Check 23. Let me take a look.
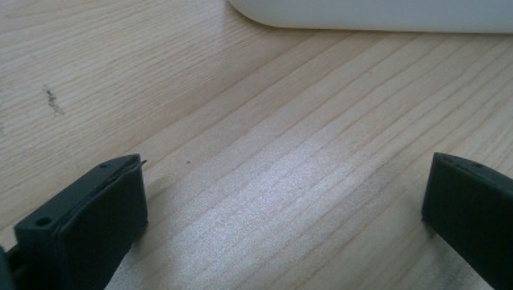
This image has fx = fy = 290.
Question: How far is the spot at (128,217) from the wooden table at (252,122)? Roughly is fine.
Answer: 57 millimeters.

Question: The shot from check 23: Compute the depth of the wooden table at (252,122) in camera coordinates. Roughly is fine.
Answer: 113 millimeters.

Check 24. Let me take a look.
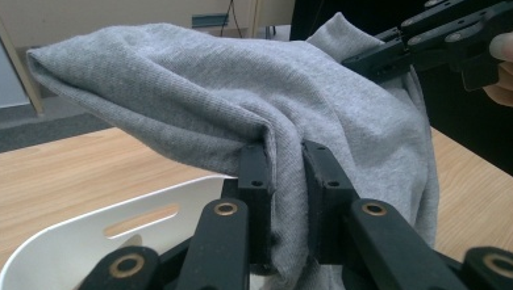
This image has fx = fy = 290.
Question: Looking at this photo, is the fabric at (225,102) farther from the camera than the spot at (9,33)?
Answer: No.

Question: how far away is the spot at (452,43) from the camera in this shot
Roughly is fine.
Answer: 158 millimeters.

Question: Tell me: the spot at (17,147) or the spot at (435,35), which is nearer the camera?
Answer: The spot at (435,35).

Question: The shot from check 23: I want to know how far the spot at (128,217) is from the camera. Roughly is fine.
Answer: 76 millimeters.

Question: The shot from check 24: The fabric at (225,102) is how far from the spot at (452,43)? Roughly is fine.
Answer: 140 millimeters.

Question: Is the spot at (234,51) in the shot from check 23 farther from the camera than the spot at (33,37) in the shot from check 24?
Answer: No.

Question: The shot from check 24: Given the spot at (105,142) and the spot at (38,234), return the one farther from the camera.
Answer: The spot at (105,142).

